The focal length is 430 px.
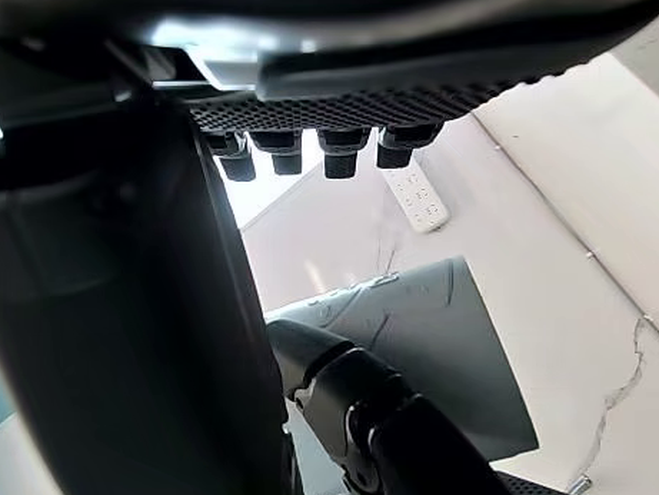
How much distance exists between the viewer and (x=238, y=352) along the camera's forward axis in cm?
6.3

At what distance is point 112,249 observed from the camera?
4.7 centimetres

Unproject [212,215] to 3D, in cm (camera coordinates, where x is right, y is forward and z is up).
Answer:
(-1.6, 5.9, 0.4)

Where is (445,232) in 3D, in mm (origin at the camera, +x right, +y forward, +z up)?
(226, 859, 28)

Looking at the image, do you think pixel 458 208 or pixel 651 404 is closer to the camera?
pixel 651 404

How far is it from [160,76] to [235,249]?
27 millimetres

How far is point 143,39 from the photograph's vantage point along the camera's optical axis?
0.049m

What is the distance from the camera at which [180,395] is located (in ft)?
0.181

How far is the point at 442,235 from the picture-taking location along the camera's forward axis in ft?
2.820

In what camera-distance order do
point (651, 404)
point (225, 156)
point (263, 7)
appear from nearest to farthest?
point (263, 7)
point (225, 156)
point (651, 404)

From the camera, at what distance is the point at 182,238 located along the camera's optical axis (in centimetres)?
5.4

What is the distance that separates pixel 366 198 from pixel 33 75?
3.051 ft

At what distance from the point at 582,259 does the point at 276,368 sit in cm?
78.1

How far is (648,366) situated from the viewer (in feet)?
2.166

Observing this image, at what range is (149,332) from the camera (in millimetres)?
51

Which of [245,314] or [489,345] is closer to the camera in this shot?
[245,314]

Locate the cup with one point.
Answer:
[433, 345]

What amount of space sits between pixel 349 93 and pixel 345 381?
0.064 meters
